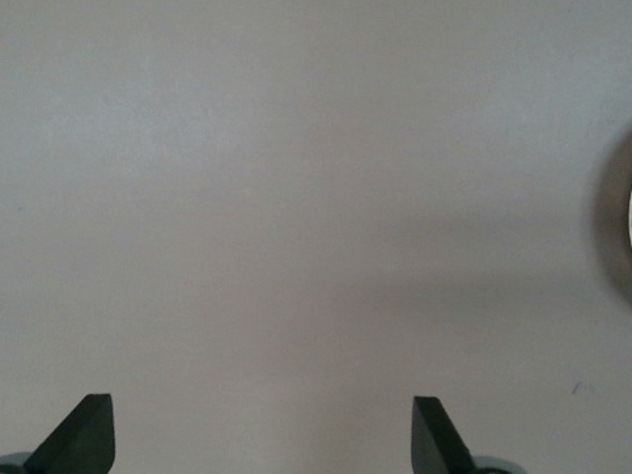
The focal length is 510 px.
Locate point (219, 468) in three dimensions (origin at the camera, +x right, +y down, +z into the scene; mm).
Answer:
(-132, 314, 683)

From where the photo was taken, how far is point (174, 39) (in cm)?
60.1

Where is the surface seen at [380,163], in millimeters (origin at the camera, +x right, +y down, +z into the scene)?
(78, -91, 626)

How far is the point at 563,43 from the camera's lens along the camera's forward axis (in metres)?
0.61

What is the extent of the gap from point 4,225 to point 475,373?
63.8cm

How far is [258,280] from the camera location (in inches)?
25.42

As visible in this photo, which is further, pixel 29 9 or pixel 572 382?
pixel 572 382

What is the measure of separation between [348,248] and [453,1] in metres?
0.32

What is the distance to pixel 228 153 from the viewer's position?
621 mm

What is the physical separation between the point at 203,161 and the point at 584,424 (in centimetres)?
60.4

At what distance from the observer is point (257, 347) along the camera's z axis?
0.66 metres

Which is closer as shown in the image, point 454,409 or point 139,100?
point 139,100

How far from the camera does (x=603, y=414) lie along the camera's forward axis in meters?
0.68

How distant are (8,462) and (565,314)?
677mm

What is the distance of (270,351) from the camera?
2.166 feet

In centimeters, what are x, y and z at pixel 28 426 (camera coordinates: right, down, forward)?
(-39.2, 25.7, 67.0)

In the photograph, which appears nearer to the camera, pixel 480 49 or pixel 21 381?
pixel 480 49

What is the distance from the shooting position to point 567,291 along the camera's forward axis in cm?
65.6

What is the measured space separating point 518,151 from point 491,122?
0.05 m

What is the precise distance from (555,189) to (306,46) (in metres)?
0.35

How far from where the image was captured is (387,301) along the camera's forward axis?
2.142 ft
